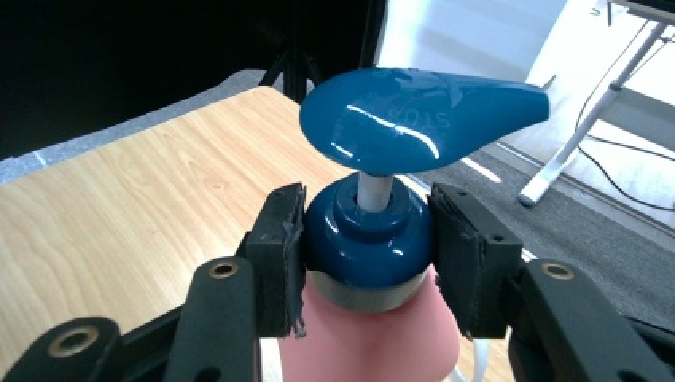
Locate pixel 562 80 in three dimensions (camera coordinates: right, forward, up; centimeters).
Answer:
(134.3, 204.2, 65.6)

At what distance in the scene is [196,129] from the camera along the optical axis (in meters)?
0.51

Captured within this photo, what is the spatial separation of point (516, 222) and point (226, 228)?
1170 millimetres

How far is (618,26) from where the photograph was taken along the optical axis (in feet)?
7.39

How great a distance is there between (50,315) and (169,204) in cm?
15.1

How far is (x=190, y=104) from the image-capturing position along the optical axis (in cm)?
149.0

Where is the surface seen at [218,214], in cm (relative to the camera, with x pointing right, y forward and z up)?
(-13.9, 40.6, -2.8)

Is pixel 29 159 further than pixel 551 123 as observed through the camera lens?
No

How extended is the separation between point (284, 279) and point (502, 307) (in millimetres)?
47

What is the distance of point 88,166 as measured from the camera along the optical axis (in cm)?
44.2

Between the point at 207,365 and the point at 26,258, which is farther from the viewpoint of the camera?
the point at 26,258

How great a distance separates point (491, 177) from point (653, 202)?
2.173 feet

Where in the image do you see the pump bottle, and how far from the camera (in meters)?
(374, 335), 0.092 meters

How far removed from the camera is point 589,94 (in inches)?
76.35

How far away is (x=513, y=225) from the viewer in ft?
4.11

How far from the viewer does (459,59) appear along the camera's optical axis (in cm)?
156.5

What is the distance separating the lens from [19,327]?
0.30 metres

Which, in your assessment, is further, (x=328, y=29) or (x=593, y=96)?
(x=593, y=96)
